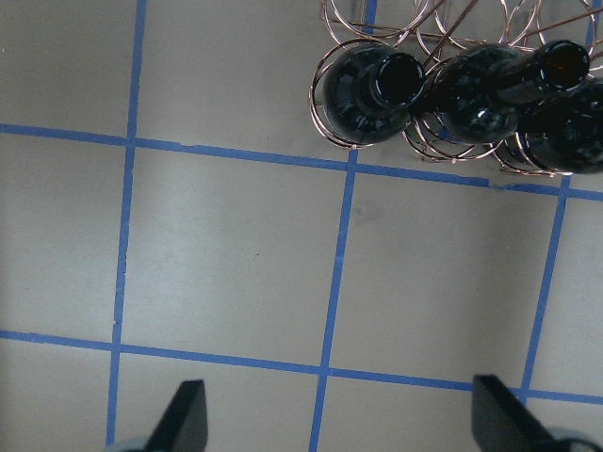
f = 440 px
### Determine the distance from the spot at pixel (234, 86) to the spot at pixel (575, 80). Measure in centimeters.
Somewhere around 34 cm.

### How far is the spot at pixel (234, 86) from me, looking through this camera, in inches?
The depth is 19 in.

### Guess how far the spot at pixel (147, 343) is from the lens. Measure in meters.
The spot at pixel (147, 343) sits about 0.51 m away.

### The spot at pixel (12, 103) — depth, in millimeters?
The spot at pixel (12, 103) sits about 478 mm away.

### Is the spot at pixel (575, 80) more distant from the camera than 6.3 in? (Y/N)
Y.

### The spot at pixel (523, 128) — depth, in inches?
It's 15 in away.

